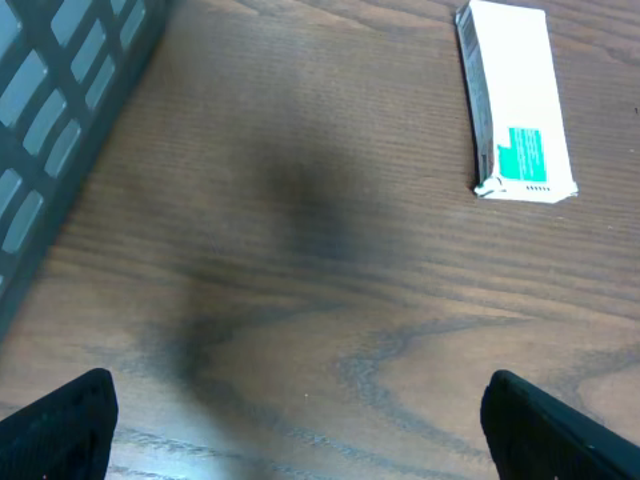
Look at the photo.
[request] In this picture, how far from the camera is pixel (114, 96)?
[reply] 0.216 m
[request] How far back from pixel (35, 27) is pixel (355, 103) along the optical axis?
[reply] 0.130 m
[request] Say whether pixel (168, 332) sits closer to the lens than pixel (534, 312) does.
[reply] Yes
